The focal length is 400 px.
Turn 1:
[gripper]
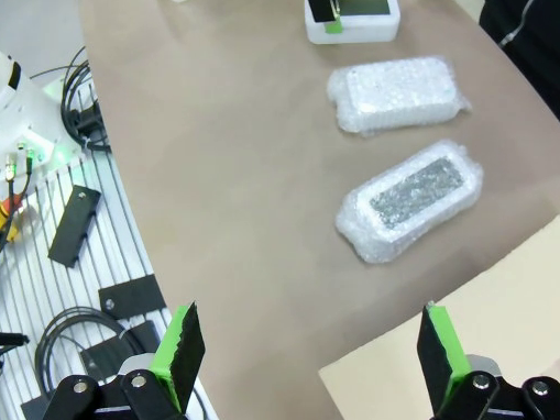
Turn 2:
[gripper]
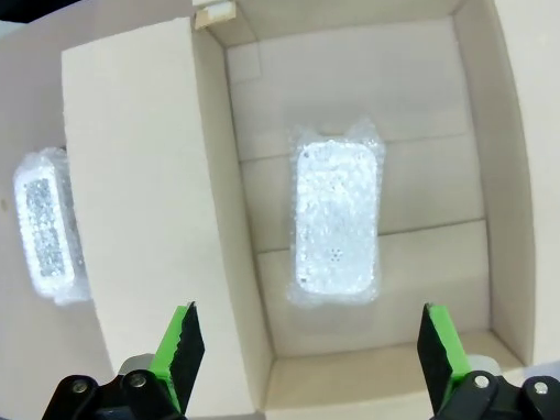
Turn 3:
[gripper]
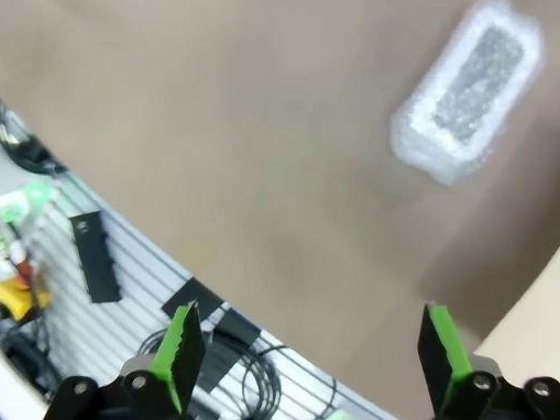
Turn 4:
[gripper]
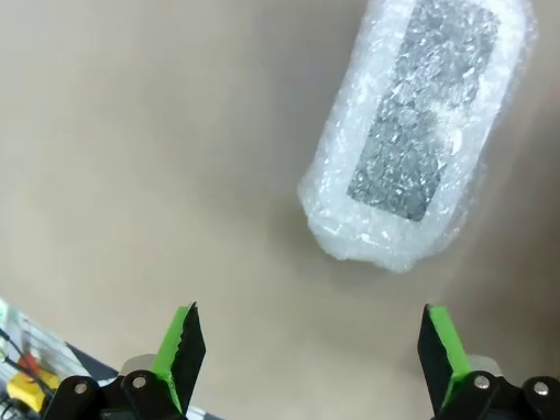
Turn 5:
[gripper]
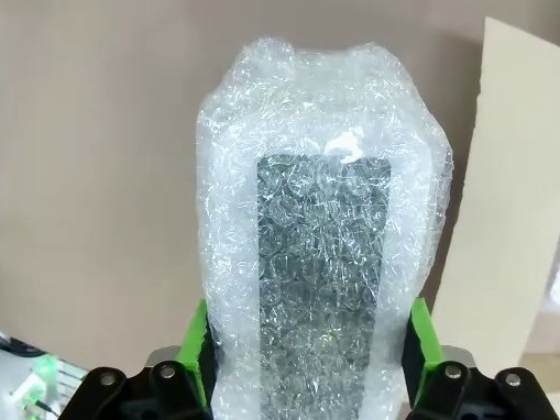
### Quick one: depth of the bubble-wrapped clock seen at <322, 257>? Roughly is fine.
approx. 113 mm

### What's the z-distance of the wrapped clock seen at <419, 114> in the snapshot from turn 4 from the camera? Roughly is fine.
approx. 171 mm

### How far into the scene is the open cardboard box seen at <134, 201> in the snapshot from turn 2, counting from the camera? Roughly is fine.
approx. 307 mm

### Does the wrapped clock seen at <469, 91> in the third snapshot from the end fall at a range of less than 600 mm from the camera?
yep

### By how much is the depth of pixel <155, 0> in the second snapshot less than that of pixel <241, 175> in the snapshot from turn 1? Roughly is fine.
105 mm

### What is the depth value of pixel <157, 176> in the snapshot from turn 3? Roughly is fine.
approx. 412 mm

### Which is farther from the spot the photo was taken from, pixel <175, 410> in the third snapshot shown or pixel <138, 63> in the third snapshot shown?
pixel <138, 63> in the third snapshot shown

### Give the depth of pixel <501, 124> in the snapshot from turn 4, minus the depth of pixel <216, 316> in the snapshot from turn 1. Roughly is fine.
-248 mm

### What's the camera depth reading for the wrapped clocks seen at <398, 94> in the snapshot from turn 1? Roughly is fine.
approx. 458 mm

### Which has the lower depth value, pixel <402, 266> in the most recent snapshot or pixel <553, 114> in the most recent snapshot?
pixel <402, 266> in the most recent snapshot

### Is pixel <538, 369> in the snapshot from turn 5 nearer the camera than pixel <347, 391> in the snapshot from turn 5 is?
nope

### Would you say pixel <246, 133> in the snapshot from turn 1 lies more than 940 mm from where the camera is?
nope

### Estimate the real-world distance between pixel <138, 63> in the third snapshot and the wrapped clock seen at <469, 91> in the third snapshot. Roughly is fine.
approx. 334 mm

